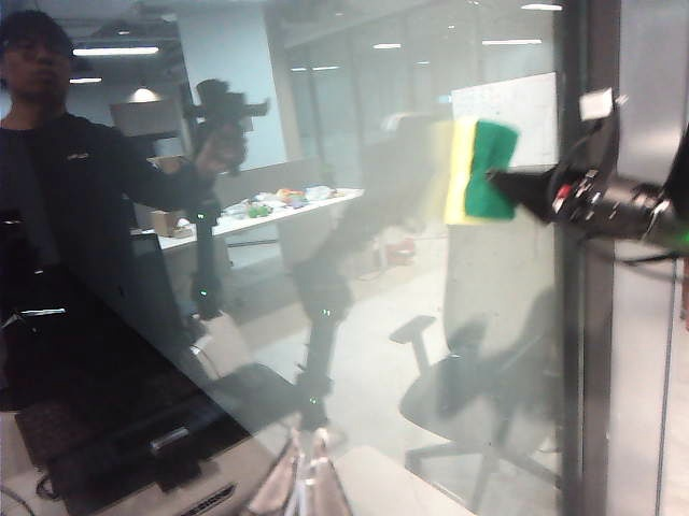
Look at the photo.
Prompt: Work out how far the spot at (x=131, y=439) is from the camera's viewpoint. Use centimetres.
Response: Close to 115 centimetres.

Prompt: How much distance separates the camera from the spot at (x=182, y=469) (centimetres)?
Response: It's 106 centimetres away.

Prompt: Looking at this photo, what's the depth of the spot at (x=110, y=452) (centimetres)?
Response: The spot at (x=110, y=452) sits about 111 centimetres away.

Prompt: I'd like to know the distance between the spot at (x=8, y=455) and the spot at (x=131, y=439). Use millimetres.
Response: Roughly 286 millimetres in a straight line.

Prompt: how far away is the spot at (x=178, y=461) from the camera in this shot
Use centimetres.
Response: Roughly 105 centimetres from the viewpoint.

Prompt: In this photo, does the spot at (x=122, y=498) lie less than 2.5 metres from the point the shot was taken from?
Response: yes

